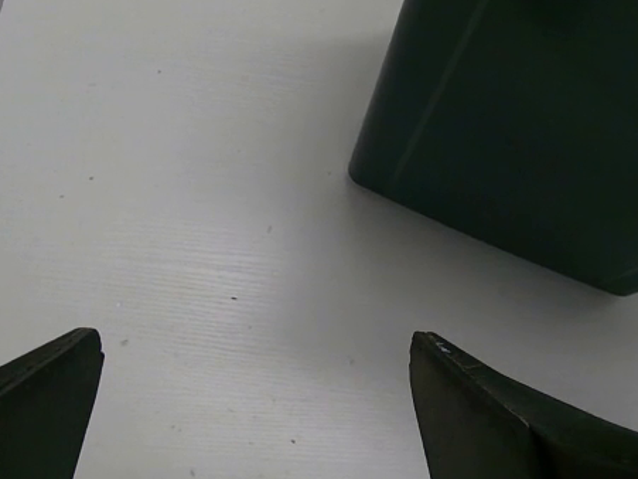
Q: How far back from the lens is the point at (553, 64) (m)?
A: 0.295 meters
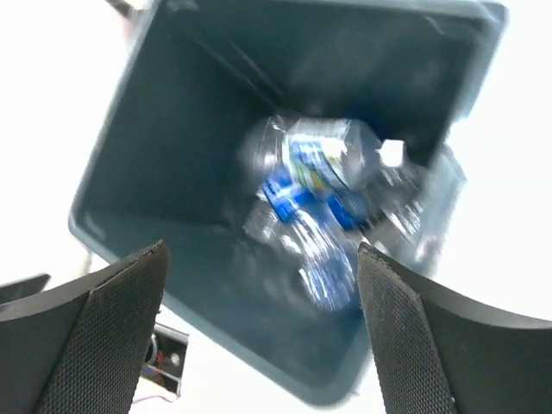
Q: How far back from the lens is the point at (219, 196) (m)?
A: 0.507 meters
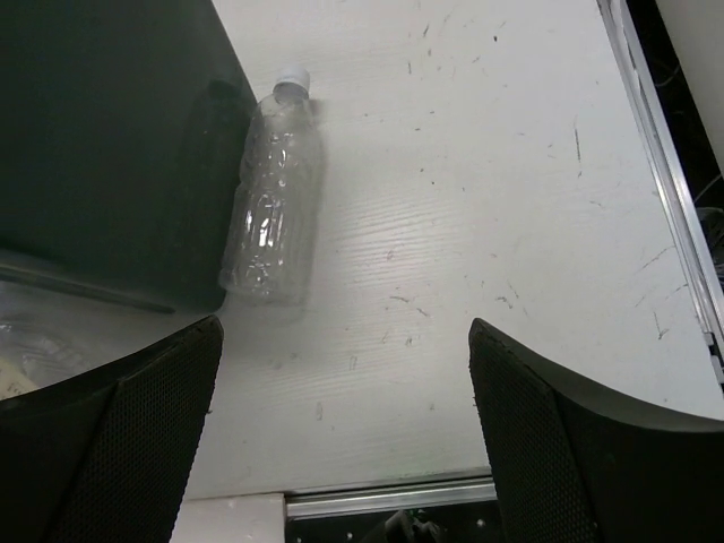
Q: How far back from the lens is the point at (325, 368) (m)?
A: 0.372 meters
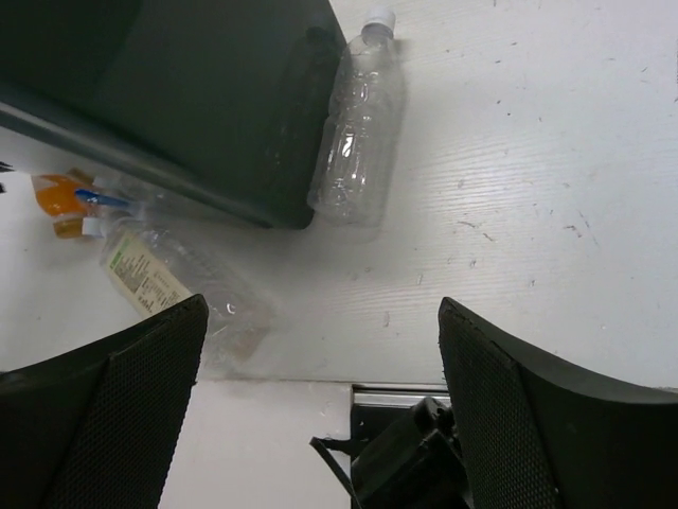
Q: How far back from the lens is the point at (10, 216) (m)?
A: 0.644 meters
